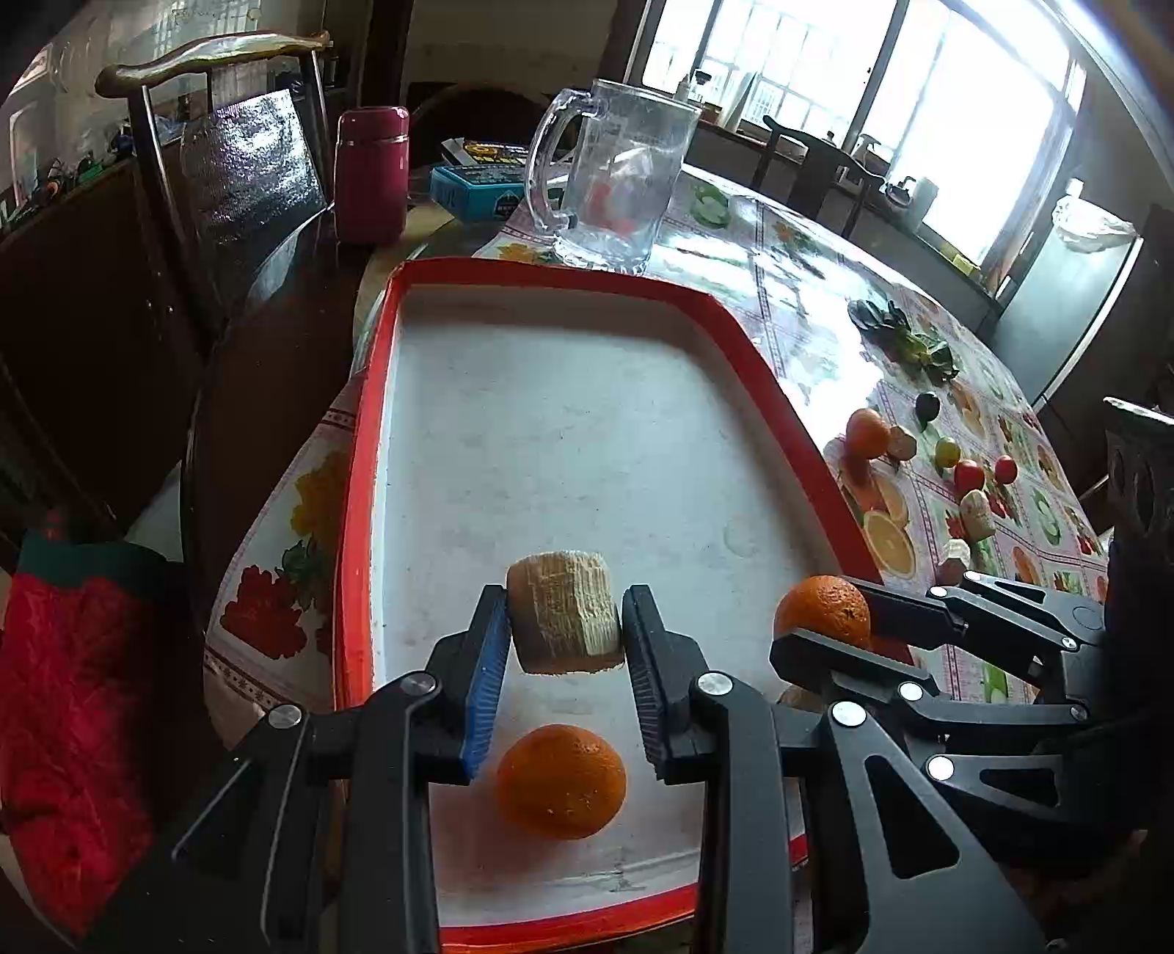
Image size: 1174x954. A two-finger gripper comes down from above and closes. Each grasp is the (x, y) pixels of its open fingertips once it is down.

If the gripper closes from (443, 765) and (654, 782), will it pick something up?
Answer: Yes

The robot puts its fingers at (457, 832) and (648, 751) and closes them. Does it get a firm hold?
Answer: Yes

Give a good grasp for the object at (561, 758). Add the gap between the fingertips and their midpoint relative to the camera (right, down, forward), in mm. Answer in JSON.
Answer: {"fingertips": [[541, 863], [563, 696]], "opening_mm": 56, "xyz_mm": [-4, 89, 114]}

